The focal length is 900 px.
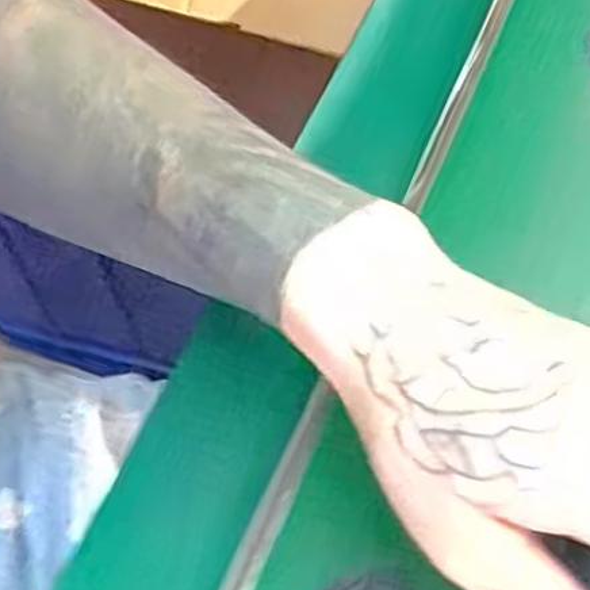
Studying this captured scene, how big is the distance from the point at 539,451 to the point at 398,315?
53 mm

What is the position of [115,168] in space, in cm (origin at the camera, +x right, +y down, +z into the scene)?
(-5.7, -4.0, 29.1)

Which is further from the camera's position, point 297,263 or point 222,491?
point 222,491

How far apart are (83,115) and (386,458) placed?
0.15 metres

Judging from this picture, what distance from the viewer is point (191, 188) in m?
0.28

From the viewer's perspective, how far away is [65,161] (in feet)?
0.98

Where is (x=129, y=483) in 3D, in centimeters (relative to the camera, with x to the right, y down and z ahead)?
(-5.5, 6.3, 30.3)

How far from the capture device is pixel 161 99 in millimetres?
299

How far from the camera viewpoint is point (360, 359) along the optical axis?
24.8 centimetres

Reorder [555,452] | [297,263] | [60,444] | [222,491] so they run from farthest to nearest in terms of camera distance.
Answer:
[60,444]
[222,491]
[297,263]
[555,452]

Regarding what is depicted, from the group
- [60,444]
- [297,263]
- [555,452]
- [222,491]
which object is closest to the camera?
[555,452]

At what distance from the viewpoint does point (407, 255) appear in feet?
0.86

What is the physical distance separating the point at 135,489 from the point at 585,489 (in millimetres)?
150

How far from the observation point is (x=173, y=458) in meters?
0.30

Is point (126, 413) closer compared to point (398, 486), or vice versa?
point (398, 486)

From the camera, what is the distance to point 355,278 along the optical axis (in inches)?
10.16

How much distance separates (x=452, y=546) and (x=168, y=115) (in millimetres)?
160

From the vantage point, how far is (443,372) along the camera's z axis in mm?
239

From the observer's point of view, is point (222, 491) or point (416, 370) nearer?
point (416, 370)

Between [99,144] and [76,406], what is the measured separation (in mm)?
204

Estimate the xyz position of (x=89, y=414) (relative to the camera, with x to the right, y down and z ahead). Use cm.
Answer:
(-10.3, 6.1, 45.8)

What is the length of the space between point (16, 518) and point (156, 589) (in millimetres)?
161

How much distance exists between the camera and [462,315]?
249 mm
